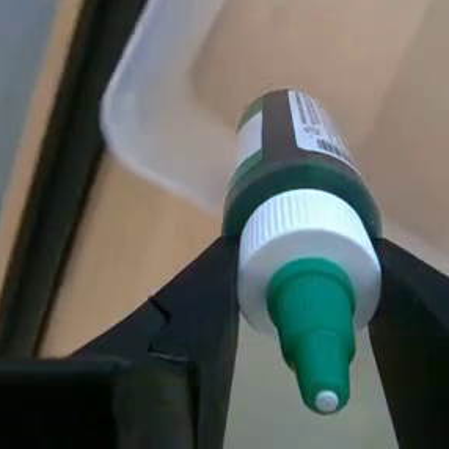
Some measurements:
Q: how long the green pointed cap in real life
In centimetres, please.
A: It comes to about 2.3 centimetres.
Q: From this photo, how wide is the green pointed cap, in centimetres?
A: I'd put it at 1.1 centimetres.
